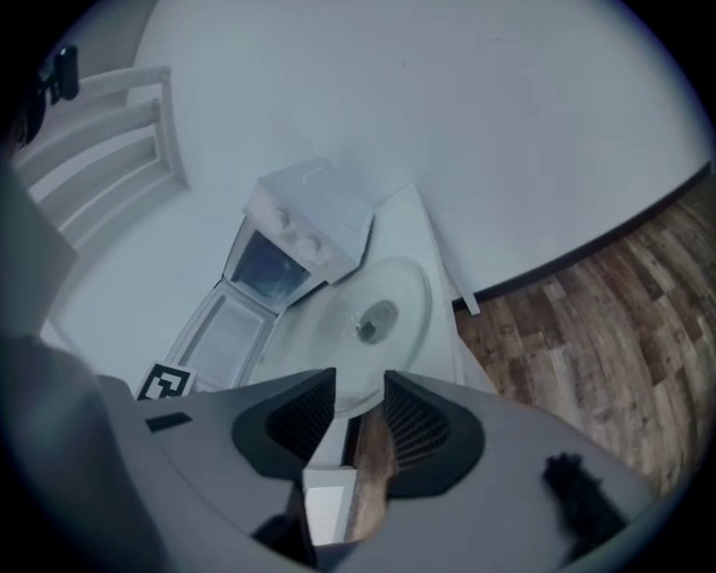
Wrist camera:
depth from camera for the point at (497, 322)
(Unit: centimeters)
The point at (497, 322) sits about 69.1 cm away.
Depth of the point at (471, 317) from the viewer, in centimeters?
That's 81.1 cm.
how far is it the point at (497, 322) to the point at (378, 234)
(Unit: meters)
The distance is about 0.757 m.
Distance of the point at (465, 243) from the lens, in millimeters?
Around 621 mm.
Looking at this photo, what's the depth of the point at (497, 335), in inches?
I'd estimate 26.0 in.
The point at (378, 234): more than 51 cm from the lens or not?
No
